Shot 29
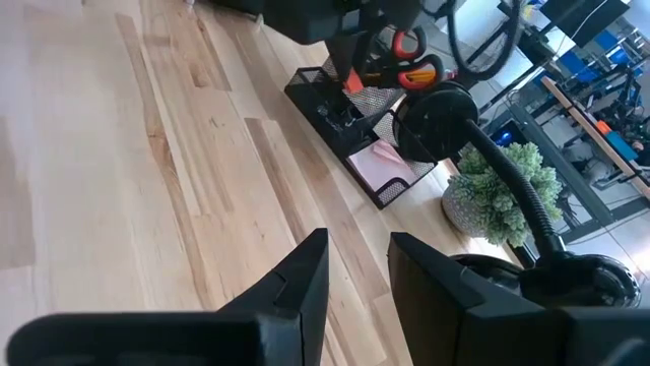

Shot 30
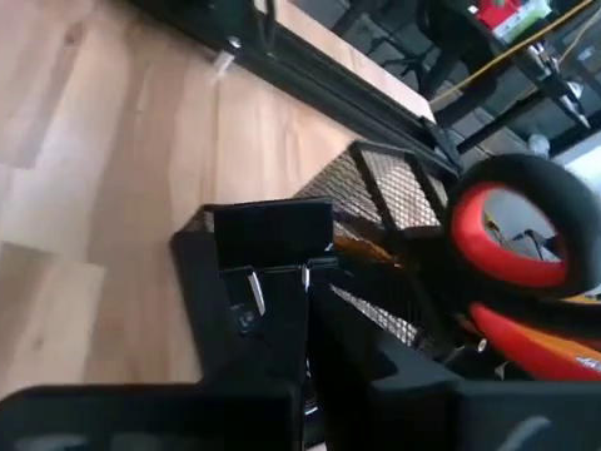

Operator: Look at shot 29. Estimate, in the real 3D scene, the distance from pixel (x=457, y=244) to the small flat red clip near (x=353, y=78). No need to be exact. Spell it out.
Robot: Twenty-seven centimetres
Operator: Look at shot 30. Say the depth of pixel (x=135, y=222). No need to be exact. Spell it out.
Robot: Twenty centimetres
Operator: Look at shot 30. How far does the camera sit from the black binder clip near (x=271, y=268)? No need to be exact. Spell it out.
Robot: Eleven centimetres
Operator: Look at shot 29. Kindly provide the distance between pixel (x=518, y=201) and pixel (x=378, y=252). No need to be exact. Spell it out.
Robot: Sixteen centimetres
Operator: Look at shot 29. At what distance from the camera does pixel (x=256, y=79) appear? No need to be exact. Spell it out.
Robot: Forty-one centimetres
